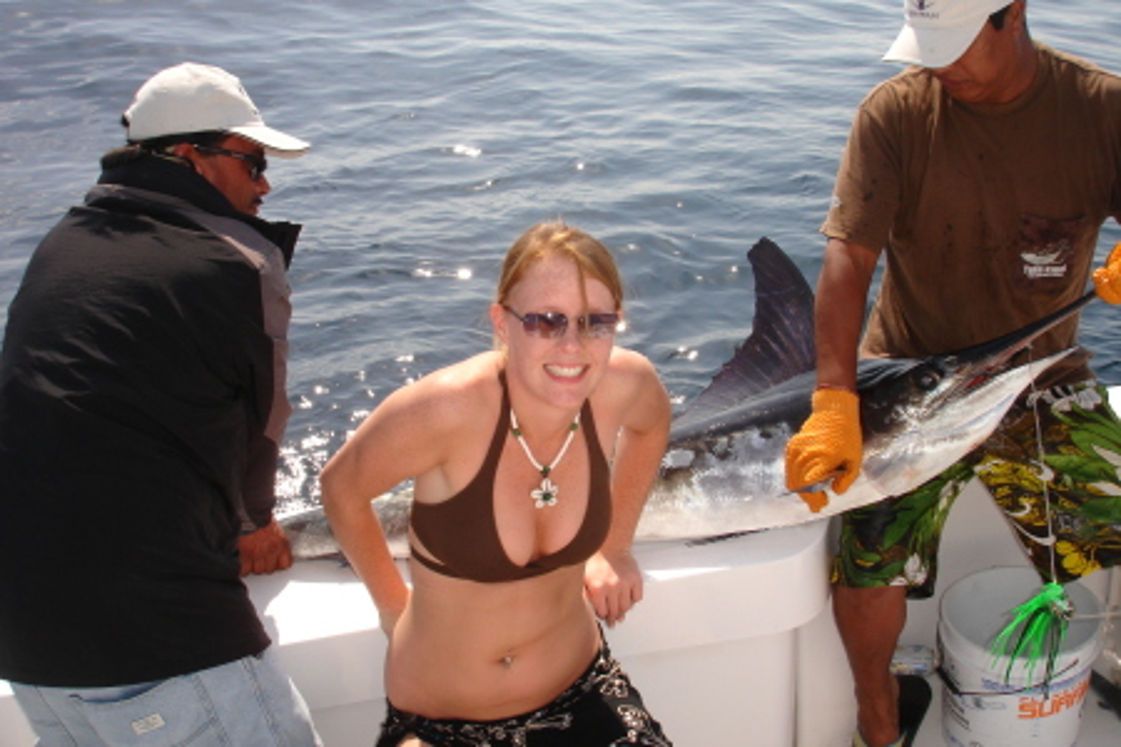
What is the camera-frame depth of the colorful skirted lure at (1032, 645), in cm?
281.6
